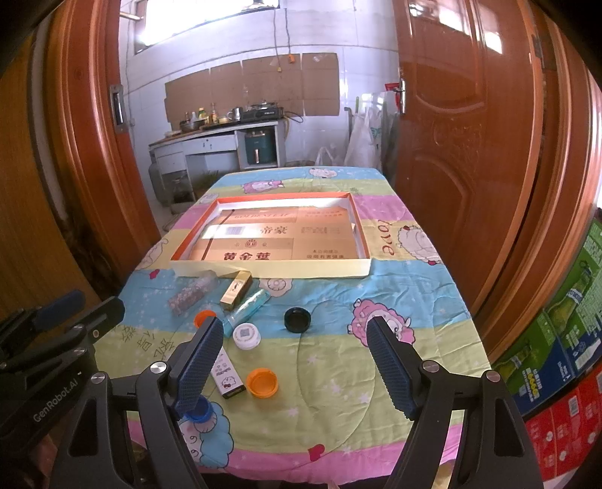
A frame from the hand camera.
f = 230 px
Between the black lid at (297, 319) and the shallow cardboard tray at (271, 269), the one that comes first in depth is the black lid.
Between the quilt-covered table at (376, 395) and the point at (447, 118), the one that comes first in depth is the quilt-covered table at (376, 395).
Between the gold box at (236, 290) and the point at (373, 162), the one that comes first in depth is the gold box at (236, 290).
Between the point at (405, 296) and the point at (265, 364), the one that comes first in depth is the point at (265, 364).
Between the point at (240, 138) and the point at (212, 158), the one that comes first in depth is the point at (240, 138).
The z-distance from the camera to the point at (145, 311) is 0.28 meters.
